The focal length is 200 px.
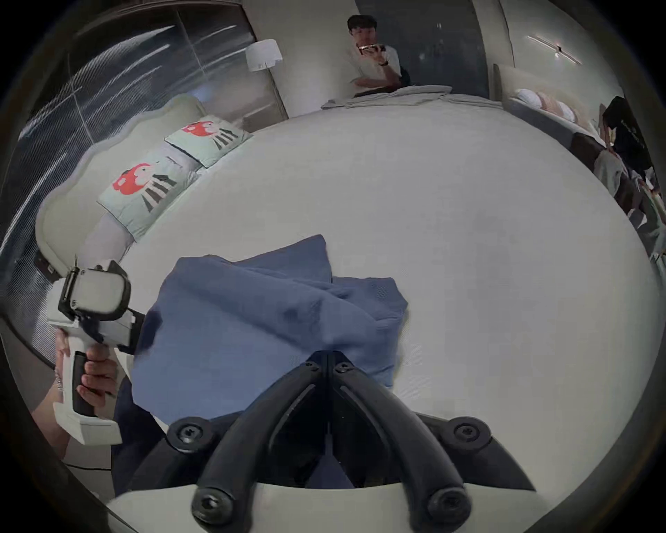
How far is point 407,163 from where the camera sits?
0.256 meters

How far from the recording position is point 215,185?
1.603 ft

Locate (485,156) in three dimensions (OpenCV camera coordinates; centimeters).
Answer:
(25.3, -18.5, 22.9)

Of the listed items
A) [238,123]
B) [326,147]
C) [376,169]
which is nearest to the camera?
[376,169]

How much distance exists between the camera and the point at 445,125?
349mm

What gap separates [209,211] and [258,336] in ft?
1.139

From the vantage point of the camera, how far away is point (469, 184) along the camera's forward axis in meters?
0.195

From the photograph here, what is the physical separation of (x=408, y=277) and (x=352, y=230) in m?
0.078

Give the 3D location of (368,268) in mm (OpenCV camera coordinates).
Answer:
(29, 1, 162)

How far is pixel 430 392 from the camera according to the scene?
9.7cm

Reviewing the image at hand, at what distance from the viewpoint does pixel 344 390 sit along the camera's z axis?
0.238 feet

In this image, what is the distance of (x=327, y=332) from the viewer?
0.406ft

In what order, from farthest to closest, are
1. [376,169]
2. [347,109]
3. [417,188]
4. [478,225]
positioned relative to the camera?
[347,109] > [376,169] > [417,188] > [478,225]

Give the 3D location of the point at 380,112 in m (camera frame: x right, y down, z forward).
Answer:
(0.165, -0.536, 0.535)

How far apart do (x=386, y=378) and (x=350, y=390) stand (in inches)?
1.99

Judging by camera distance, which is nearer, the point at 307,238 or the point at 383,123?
the point at 307,238

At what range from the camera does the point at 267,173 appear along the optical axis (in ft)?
1.260

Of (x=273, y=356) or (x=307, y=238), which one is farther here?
(x=307, y=238)

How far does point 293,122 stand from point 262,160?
0.615m

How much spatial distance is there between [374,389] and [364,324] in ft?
0.175

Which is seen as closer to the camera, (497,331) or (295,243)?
(497,331)

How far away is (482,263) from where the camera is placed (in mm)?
134

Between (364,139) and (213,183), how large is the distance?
46.7 centimetres
